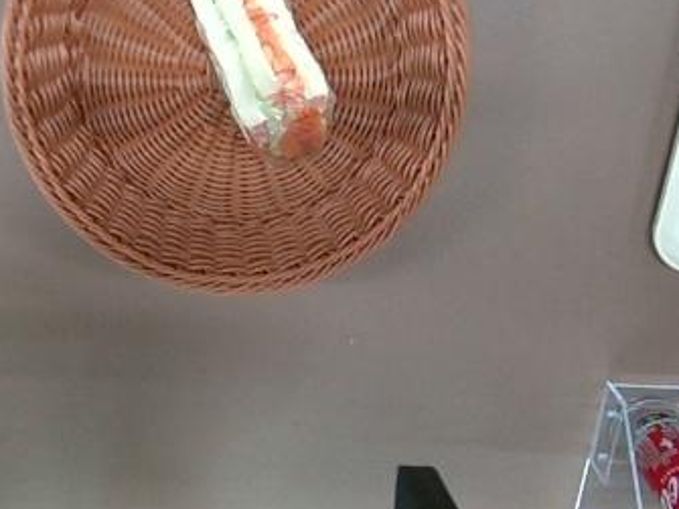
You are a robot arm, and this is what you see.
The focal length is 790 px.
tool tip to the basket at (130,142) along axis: 40.2 cm
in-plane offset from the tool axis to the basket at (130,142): Left: 5.4 cm, then up: 4.4 cm
